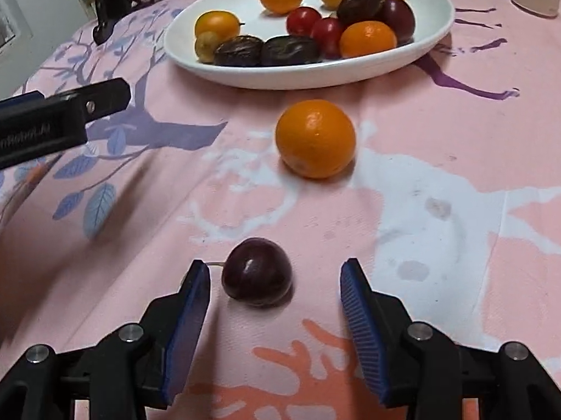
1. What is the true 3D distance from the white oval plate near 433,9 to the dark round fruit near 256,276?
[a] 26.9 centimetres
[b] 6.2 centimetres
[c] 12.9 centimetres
a
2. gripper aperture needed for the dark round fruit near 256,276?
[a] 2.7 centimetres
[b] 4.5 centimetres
a
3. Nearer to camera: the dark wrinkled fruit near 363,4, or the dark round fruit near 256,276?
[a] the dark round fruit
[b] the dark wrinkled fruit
a
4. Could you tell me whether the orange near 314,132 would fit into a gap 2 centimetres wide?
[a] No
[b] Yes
a
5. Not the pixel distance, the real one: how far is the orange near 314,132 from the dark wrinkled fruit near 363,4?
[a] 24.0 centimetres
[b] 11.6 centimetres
b
